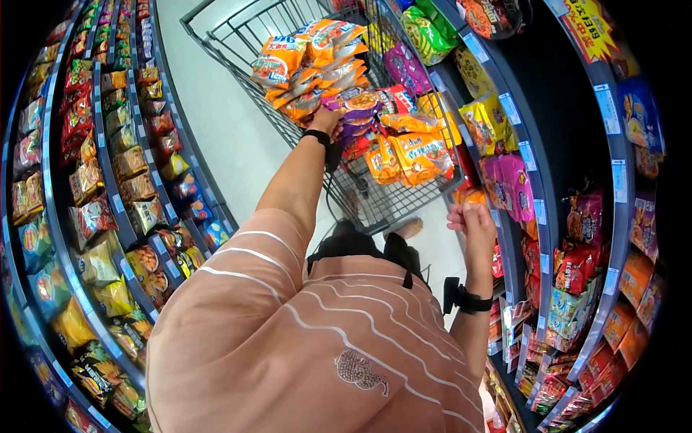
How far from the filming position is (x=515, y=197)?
483 mm

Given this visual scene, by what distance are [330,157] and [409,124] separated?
23.8 centimetres

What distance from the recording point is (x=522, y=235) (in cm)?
72.3

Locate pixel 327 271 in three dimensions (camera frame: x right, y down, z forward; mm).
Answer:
(-10, 105, 402)

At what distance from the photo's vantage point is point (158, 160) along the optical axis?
994 mm

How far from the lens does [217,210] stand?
48.33 inches

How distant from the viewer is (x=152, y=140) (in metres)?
0.95

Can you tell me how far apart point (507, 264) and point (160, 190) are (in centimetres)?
169.9

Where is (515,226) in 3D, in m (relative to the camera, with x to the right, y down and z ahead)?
(0.784, 0.052, 0.717)

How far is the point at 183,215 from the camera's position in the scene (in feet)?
3.56

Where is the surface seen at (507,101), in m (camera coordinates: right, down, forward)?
(0.429, -0.275, 0.365)

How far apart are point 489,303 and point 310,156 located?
0.42 meters

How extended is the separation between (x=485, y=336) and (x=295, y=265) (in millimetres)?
351

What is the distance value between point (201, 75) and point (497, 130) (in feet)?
5.16

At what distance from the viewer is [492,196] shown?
25.31 inches

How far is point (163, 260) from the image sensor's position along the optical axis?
0.74m

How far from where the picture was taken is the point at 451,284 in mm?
362

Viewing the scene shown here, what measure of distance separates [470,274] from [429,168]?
1.006ft
